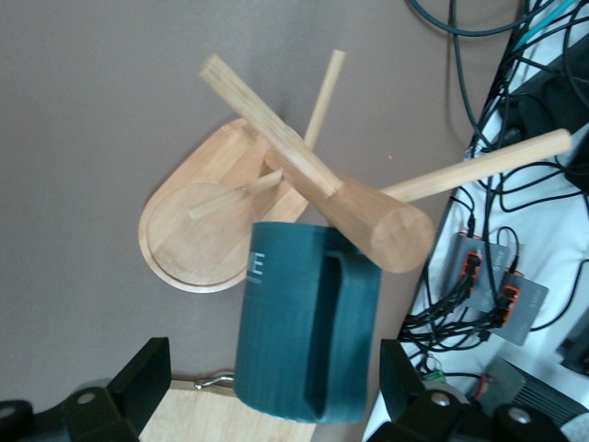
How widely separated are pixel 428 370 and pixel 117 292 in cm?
45.3

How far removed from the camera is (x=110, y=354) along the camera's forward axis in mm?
421

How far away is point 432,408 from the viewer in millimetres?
101

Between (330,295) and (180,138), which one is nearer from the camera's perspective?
(330,295)

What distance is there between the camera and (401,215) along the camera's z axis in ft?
0.41

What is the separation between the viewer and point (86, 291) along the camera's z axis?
0.39 m

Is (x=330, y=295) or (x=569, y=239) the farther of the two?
(x=569, y=239)

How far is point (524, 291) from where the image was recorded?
48.3 centimetres

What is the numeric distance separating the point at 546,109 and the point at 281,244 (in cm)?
41.5

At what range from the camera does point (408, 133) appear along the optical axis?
1.376ft

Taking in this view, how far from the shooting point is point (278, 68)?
0.37 meters

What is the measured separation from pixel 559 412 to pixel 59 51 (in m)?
0.80

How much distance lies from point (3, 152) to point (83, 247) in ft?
0.38

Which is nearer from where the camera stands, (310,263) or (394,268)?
(394,268)

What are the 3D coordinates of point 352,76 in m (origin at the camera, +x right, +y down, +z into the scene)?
(0.060, -0.161, 0.387)

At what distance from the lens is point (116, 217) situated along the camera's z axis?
0.38 metres

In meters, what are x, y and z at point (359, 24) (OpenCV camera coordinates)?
(0.065, -0.211, 0.373)

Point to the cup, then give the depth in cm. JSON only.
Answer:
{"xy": [307, 322], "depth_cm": 17.2}
